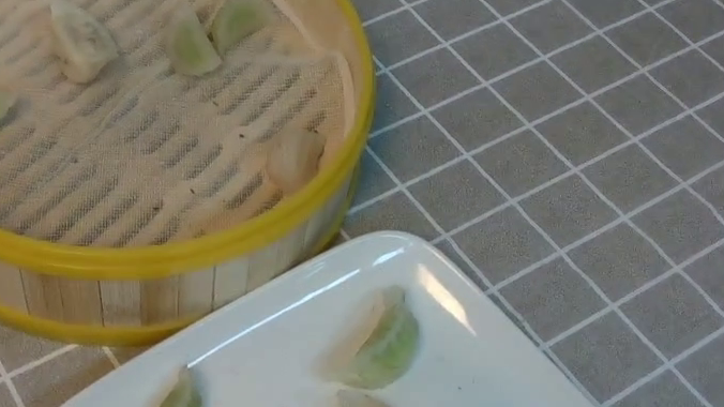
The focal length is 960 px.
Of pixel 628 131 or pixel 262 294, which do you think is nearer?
pixel 262 294

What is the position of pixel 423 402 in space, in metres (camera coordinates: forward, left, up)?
(0.458, -0.029, -0.094)

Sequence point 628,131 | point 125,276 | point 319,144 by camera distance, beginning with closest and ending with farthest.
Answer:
point 125,276 < point 319,144 < point 628,131

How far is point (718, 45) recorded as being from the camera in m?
0.685

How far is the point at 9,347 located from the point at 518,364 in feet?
0.797

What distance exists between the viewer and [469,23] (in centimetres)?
65.8

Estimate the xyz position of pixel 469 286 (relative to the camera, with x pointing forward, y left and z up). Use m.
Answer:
(0.480, -0.052, -0.041)

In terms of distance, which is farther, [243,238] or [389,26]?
[389,26]

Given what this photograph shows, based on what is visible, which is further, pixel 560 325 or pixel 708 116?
pixel 708 116

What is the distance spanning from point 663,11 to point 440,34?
164 mm

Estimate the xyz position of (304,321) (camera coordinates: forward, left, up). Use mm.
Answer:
(467, 28, -57)

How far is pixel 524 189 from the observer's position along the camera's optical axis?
570mm

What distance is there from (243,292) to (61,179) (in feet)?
0.347

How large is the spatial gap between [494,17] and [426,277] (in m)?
0.247

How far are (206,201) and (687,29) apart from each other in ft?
1.253

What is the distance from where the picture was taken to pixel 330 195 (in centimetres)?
46.4

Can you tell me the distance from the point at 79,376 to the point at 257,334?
0.087 metres

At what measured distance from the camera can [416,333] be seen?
47.0 centimetres

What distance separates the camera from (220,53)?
53.7 centimetres

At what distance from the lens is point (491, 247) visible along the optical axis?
53.6 cm

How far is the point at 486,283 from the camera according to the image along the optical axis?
1.707ft

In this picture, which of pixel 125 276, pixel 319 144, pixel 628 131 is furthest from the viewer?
pixel 628 131

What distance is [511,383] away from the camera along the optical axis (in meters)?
0.467
